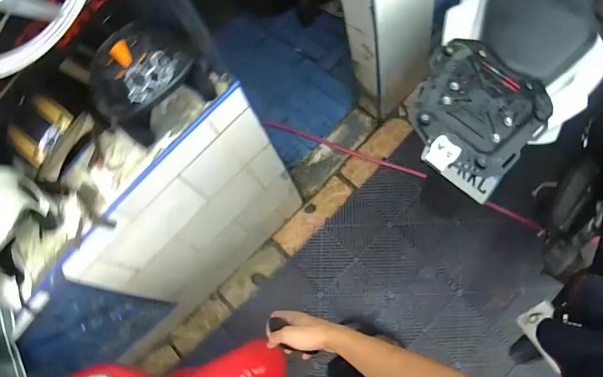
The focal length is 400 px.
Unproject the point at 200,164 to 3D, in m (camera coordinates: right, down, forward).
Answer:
(-0.248, -0.060, 0.960)

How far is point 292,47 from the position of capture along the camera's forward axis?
6.576 ft

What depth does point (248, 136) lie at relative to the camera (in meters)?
1.053

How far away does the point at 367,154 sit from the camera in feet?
5.658

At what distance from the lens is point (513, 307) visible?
1.367 m

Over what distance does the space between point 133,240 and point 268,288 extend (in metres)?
0.780

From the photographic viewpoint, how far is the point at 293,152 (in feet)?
5.888

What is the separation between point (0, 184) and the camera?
69.6cm

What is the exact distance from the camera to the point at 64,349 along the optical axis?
1176mm

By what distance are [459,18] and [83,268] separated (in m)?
1.140

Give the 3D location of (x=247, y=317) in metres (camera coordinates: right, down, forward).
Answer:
(-0.213, 0.527, 1.561)

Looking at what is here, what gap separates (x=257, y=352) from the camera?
105.1cm

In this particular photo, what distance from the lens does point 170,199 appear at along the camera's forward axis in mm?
977

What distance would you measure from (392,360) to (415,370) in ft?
0.126

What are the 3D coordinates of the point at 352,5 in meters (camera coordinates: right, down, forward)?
(0.180, -0.572, 1.158)
